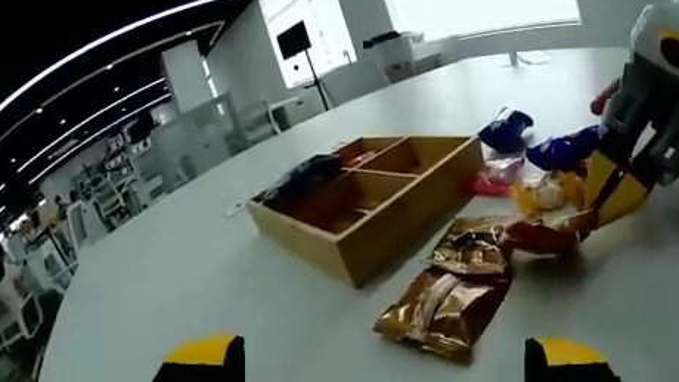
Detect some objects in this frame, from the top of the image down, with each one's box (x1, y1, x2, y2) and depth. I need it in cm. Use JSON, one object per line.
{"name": "white chair", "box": [323, 59, 391, 106], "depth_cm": 171.9}
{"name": "white chair", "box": [239, 100, 280, 146], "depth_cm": 309.5}
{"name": "blue snack packet", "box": [478, 108, 534, 153], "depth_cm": 35.8}
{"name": "blue snack packet", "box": [527, 125, 599, 171], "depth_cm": 26.0}
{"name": "wooden compartment box", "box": [248, 137, 483, 288], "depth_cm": 30.6}
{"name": "blue snack packet", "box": [255, 153, 344, 212], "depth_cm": 30.8}
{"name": "white chair", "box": [133, 173, 167, 209], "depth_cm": 221.6}
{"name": "brown snack packet", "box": [552, 208, 598, 242], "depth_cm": 16.5}
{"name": "brown snack packet", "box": [428, 215, 511, 274], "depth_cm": 21.9}
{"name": "brown snack packet", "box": [503, 220, 579, 255], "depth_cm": 17.4}
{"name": "brown snack packet", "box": [373, 268, 509, 364], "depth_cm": 16.6}

